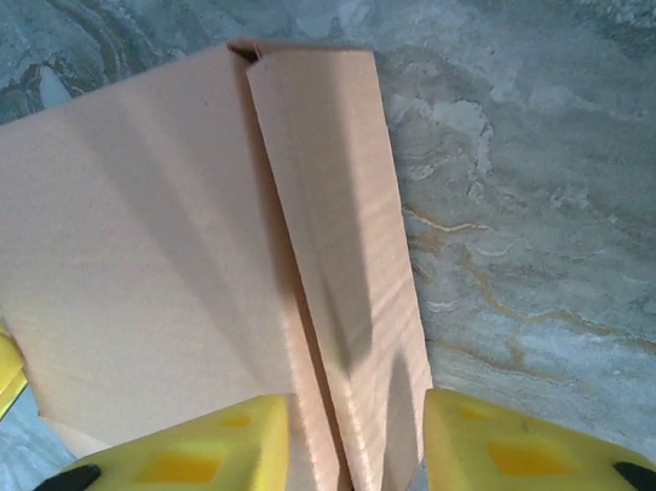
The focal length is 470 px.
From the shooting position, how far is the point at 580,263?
3.96 inches

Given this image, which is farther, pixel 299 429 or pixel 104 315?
pixel 104 315

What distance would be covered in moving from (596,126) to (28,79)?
210 mm

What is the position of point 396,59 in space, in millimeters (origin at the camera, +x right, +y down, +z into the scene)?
(16, -43, 109)

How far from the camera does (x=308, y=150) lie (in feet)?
0.278

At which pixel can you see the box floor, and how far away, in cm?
(132, 236), 11.4 cm

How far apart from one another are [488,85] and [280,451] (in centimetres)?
8.5

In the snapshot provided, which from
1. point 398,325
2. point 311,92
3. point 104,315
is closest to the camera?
point 311,92

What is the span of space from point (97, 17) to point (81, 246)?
8.5 centimetres

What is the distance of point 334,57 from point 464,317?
71 millimetres

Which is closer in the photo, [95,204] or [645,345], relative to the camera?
[645,345]

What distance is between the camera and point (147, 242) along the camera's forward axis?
0.112 metres

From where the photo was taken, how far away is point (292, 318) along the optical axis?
93mm

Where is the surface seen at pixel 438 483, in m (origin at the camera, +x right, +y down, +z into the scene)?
(0.019, 0.041, 0.080)

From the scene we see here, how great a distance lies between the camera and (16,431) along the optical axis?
1.161 feet

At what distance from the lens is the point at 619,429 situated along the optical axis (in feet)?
0.354

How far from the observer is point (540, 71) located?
3.65 inches

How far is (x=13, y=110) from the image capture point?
21.1cm
